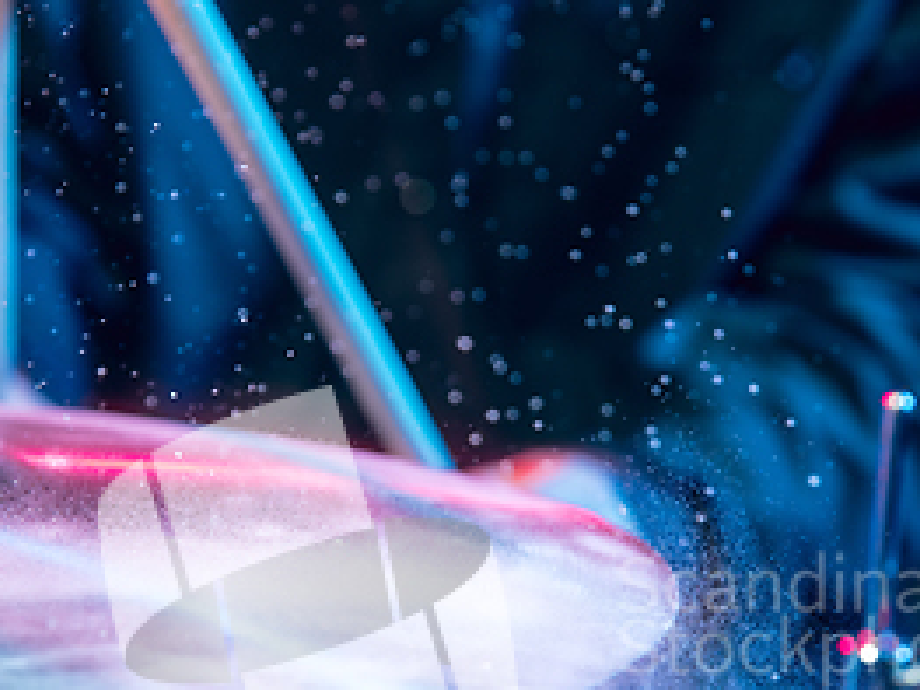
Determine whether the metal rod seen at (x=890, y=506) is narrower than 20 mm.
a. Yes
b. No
a
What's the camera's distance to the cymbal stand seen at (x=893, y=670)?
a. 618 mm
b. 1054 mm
a
